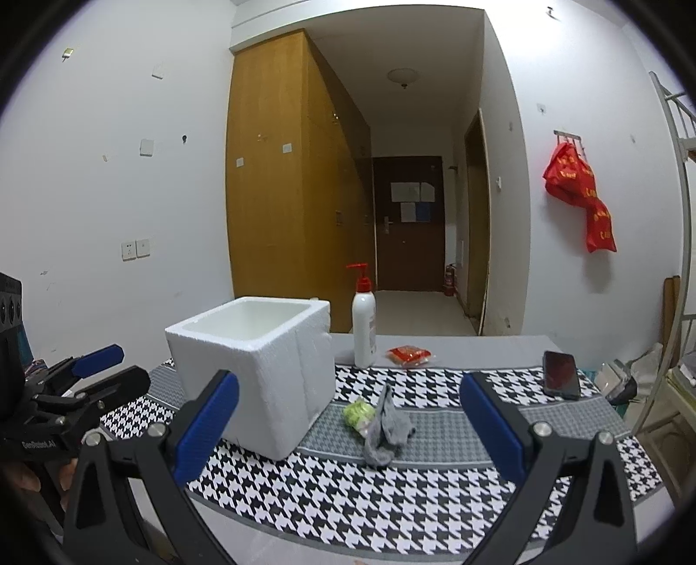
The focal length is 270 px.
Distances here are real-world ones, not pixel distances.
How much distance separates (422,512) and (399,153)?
13.547ft

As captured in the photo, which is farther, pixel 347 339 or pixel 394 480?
pixel 347 339

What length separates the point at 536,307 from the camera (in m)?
1.189

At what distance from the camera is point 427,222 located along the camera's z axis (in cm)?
369.5

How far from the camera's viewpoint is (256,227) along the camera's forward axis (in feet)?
5.266

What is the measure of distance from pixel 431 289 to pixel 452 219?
110.8 centimetres

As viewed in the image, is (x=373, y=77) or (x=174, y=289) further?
(x=373, y=77)

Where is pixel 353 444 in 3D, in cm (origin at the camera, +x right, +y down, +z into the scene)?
(0.6, 19.5, 31.1)

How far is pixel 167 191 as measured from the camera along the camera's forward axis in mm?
1114

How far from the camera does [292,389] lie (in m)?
0.293

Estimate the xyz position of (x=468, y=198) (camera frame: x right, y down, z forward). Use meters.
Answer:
(1.305, -1.064, 2.561)

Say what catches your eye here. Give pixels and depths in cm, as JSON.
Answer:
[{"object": "white foam box", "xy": [260, 370], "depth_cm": 24.2}, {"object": "grey sock", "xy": [385, 427], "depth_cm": 28.1}]

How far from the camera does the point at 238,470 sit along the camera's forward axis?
25.8 cm

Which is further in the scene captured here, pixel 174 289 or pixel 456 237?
pixel 456 237

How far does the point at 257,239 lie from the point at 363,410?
4.971 ft

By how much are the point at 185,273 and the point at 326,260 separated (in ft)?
3.252

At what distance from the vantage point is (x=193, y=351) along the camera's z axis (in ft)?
0.893

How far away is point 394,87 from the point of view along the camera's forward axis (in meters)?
2.199
